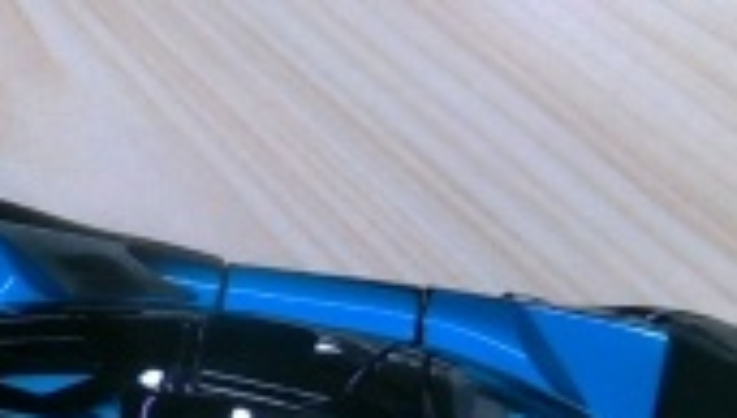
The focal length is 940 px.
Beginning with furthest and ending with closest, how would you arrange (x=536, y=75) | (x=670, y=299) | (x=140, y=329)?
1. (x=536, y=75)
2. (x=670, y=299)
3. (x=140, y=329)

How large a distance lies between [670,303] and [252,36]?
0.275 feet

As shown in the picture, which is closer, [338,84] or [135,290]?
[135,290]

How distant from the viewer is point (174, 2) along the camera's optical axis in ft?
0.59

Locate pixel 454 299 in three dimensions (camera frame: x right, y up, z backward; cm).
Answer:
(1.0, -1.1, -12.0)

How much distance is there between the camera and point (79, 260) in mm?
109

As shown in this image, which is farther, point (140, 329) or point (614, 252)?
point (614, 252)

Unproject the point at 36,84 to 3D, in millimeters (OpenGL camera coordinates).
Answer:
(-59, 23, -162)

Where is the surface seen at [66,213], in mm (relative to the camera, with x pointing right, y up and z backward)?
(-48, 0, -146)

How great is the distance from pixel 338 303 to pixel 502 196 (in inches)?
2.13

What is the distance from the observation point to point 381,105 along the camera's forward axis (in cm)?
17.0

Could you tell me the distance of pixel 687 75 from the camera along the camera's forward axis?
18.6 centimetres

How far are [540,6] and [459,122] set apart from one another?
0.04m

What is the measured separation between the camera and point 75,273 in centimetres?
10.8

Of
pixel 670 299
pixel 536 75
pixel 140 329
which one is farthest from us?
pixel 536 75

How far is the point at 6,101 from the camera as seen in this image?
0.16 metres

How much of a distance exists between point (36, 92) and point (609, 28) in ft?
0.35

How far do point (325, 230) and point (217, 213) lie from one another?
0.02m

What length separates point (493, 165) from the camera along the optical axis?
0.17 metres

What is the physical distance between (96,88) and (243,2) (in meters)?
0.04

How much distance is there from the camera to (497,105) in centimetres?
17.5

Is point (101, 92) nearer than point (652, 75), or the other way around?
point (101, 92)

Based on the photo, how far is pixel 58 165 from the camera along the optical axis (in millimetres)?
152
